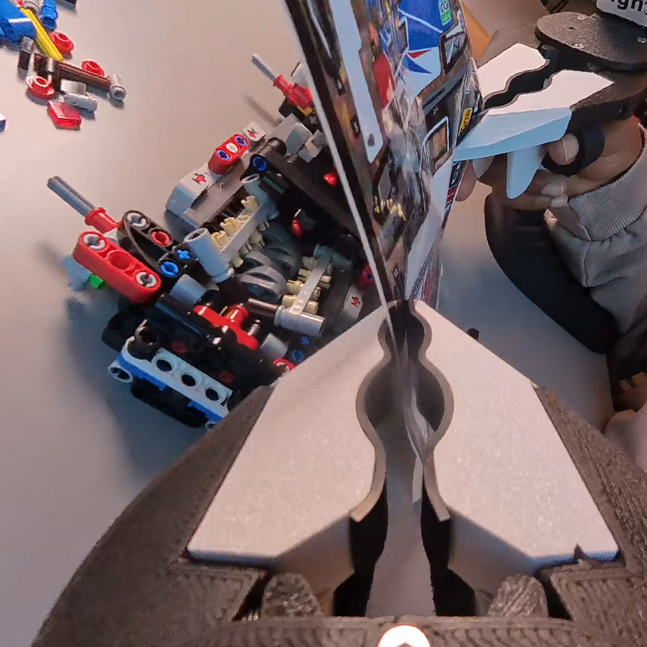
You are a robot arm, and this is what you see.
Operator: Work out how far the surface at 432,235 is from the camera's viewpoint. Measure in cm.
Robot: 16.3 centimeters.
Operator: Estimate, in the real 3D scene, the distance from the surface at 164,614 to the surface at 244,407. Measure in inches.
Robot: 1.6 inches.
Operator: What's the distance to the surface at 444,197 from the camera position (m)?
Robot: 0.187 meters.
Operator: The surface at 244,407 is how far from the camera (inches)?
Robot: 3.7 inches.
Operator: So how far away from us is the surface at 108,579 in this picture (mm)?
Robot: 66 millimeters.
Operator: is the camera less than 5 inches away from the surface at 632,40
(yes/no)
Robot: No.
